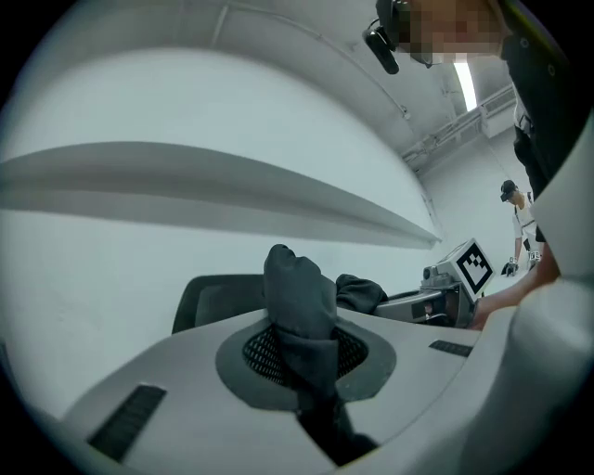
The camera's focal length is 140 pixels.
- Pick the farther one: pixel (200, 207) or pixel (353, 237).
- Pixel (353, 237).
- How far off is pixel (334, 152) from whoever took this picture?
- 54.9 cm.
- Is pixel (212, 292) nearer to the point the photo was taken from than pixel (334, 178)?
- Yes.
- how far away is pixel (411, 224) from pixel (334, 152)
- 83.5 cm.
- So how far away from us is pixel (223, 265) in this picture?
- 35.3 cm.
